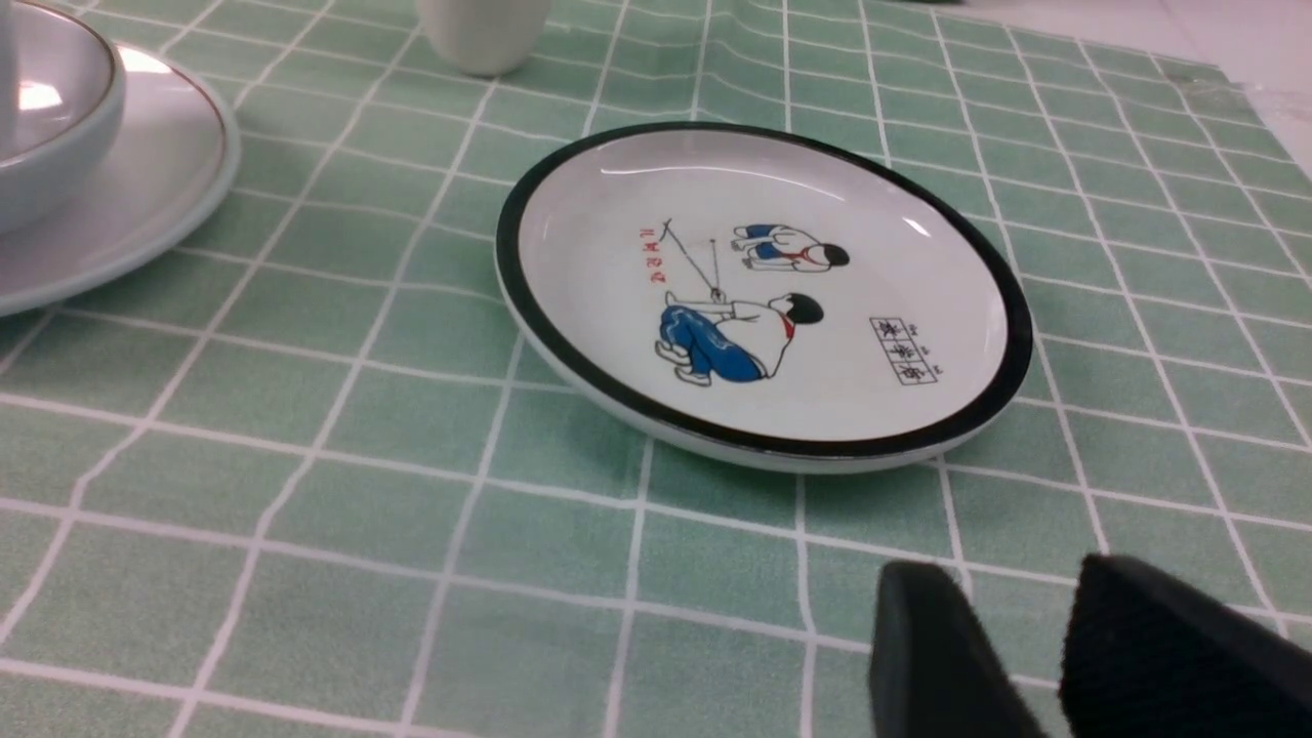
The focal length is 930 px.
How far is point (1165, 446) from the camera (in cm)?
32.9
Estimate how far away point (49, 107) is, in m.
0.316
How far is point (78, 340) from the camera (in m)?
0.283
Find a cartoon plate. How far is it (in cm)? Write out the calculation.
Position in the image: (763, 293)
Edges: (496, 236), (1029, 363)
Size in pixels = sqrt((1029 - 496)^2 + (363 - 236)^2) = 548 px
Real size ≈ 18.8 cm
Distance from the camera = focal length * real size / size in pixels = 930 * 18.8 / 548 = 31.9 cm
